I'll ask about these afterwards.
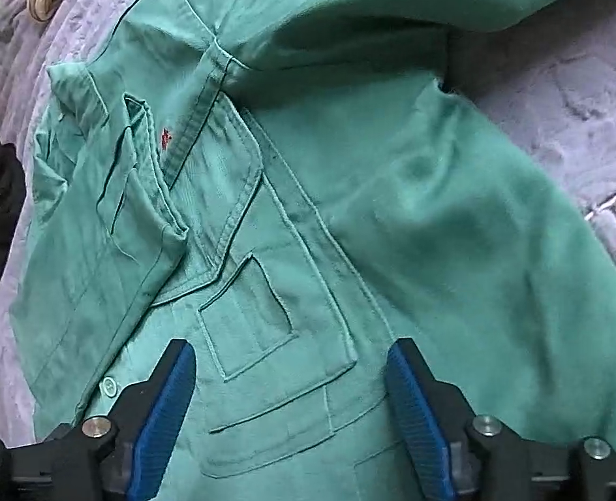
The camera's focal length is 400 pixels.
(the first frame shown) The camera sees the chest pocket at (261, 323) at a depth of 159 mm.
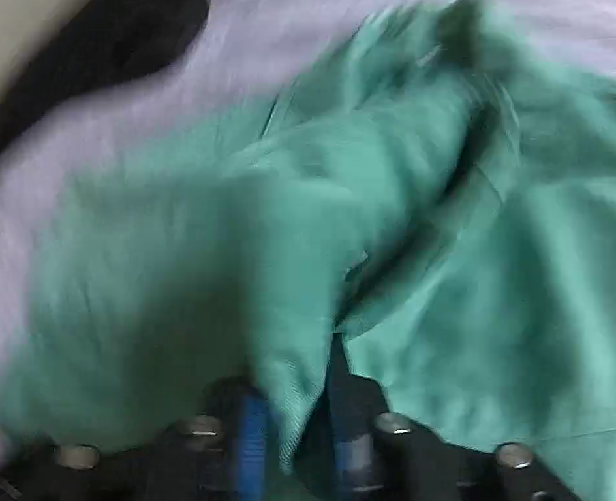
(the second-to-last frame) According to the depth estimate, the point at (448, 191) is 108 mm from the camera.
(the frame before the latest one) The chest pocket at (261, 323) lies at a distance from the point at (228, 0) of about 161 mm.
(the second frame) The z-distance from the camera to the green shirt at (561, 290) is 125 mm.
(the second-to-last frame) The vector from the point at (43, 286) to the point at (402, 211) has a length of 364 mm.
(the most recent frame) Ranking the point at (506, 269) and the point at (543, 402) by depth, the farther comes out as the point at (506, 269).
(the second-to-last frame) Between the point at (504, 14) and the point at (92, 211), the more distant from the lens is the point at (92, 211).
